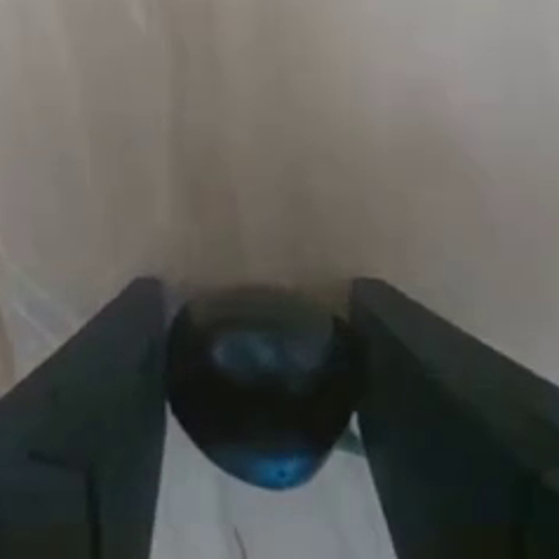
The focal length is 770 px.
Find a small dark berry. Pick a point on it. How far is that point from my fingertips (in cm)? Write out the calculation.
Where the fingertips would meet: pixel (276, 326), depth ≈ 10.9 cm
Small dark berry: pixel (259, 388), depth ≈ 9.2 cm
Forward = object depth − fingertip depth = 9.2 − 10.9 = -1.7 cm
Right of the fingertips ≈ -0.4 cm
Down from the fingertips ≈ 0.5 cm
Straight-line distance = √(forward² + right² + down²) = √((-1.7)² + (-0.4)² + 0.5²) = 1.8 cm
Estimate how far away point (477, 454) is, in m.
0.071
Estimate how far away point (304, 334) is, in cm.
9.3
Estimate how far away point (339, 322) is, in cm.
9.7
